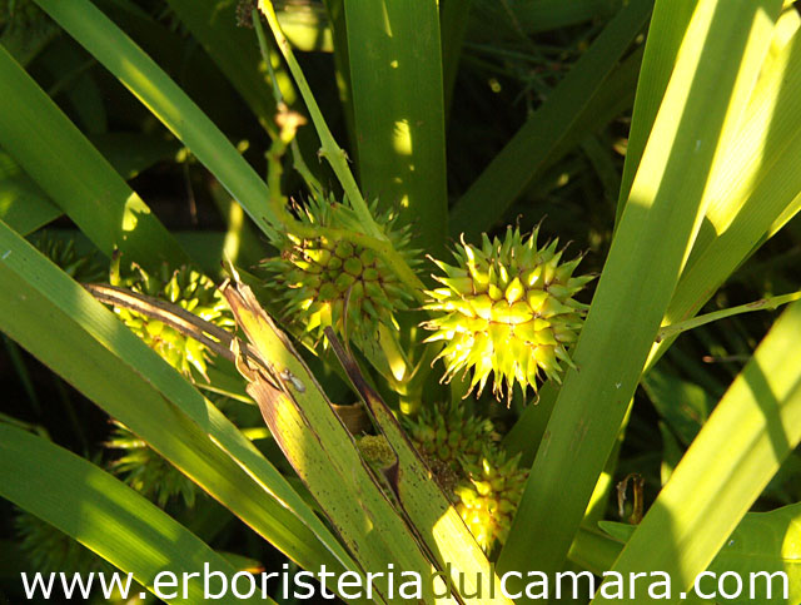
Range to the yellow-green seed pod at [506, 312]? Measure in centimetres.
14.0 centimetres
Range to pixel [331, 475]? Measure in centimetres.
14.6 centimetres
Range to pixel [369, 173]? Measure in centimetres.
18.3 centimetres
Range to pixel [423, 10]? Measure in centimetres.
16.8 centimetres
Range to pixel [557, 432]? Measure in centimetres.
15.0 centimetres
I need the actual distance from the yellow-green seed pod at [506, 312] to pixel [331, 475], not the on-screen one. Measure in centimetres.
3.1 centimetres
